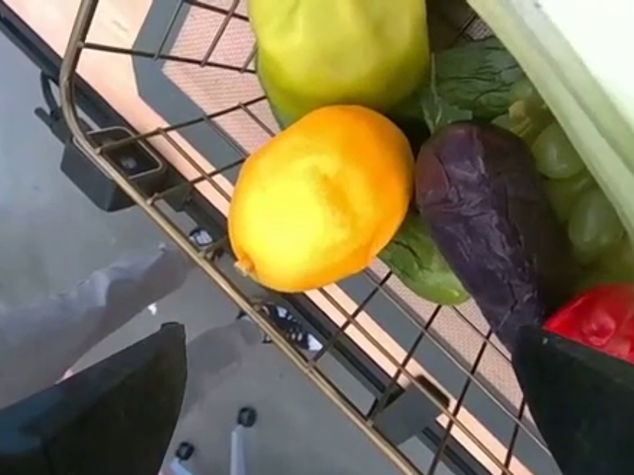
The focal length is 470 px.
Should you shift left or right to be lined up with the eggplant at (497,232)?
Right
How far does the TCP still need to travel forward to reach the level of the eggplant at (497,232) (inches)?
1.6 inches
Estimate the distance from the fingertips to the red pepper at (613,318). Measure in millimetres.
74 millimetres
